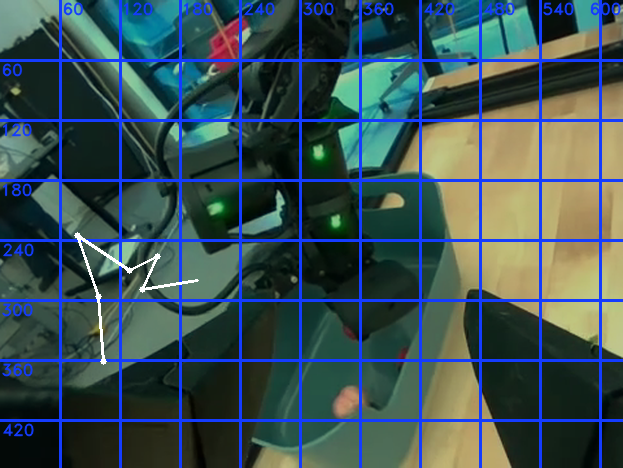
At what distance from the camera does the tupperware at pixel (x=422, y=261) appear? Looks like 48.1 centimetres.
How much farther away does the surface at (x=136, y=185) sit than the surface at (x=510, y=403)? 478.6 centimetres farther.
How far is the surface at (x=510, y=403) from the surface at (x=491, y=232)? I get 42.2 centimetres.
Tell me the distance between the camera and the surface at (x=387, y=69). The depth is 340.6 centimetres.
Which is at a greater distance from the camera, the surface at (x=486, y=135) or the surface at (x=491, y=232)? Probably the surface at (x=486, y=135).
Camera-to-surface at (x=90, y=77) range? The depth is 396.7 centimetres.
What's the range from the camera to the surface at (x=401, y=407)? It's about 31.5 centimetres away.
